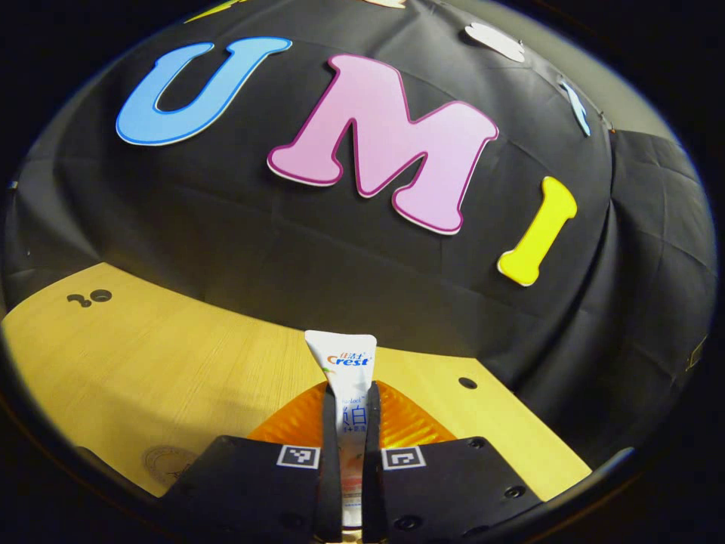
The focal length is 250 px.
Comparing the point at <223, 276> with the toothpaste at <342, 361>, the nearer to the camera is the toothpaste at <342, 361>.
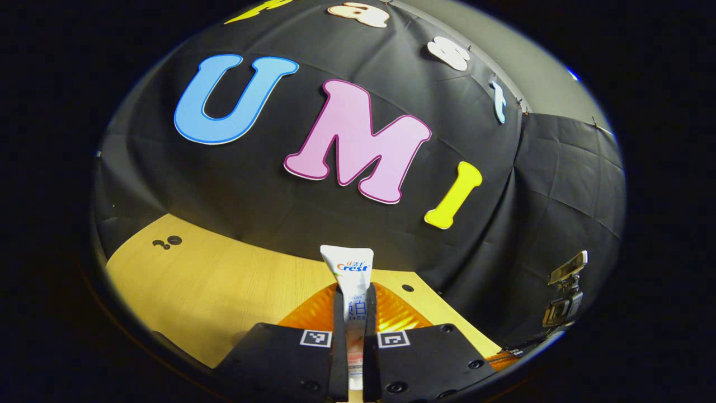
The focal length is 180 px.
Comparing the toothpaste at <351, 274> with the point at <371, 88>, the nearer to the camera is the toothpaste at <351, 274>.
